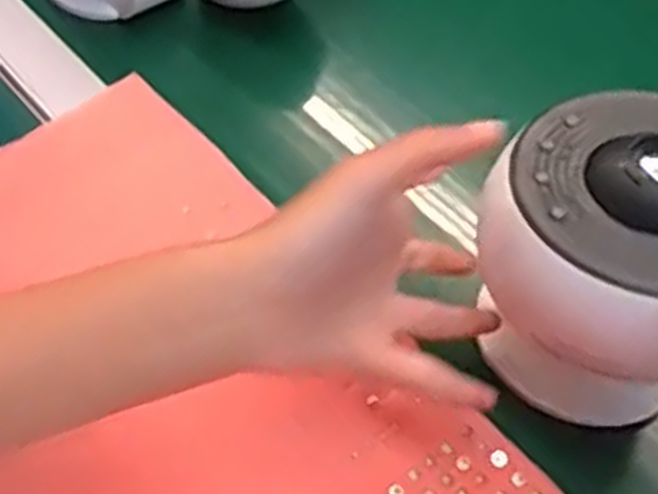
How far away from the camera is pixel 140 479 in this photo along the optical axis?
0.37m

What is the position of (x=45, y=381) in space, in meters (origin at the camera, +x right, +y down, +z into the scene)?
(-0.099, 0.047, 0.322)

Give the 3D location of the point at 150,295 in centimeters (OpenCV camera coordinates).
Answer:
(-6.2, 1.7, 32.2)

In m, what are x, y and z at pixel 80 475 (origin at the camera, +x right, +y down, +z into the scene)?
(-0.098, 0.090, 0.366)

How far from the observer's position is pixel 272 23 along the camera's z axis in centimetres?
61.4

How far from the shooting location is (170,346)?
326 mm

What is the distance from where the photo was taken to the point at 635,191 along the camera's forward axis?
37.4 cm

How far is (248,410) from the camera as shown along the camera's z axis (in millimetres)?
397

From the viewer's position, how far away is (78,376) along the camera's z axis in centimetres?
32.4

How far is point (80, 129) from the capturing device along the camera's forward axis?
0.48 meters

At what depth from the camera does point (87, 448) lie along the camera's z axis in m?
0.37

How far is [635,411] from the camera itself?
0.44 m
